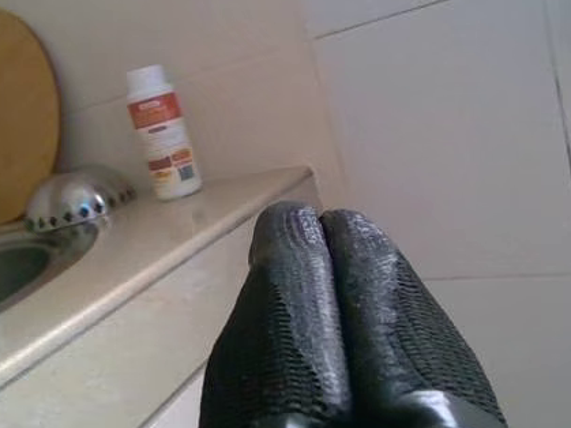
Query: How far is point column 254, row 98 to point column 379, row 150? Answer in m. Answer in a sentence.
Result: Going straight from point column 254, row 98 to point column 379, row 150 covers 0.144 meters.
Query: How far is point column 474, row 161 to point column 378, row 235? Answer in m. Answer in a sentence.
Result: Going straight from point column 474, row 161 to point column 378, row 235 covers 0.424 meters.
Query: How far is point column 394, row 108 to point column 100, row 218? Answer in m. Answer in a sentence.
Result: Going straight from point column 394, row 108 to point column 100, row 218 covers 0.318 meters.
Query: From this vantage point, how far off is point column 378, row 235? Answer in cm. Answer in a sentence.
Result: The z-distance from the camera to point column 378, row 235 is 8.2 centimeters.
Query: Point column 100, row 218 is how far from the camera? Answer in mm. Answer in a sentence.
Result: In camera coordinates, point column 100, row 218 has a depth of 574 millimeters.
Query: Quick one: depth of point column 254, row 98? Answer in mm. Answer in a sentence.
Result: The range from the camera to point column 254, row 98 is 569 millimeters.
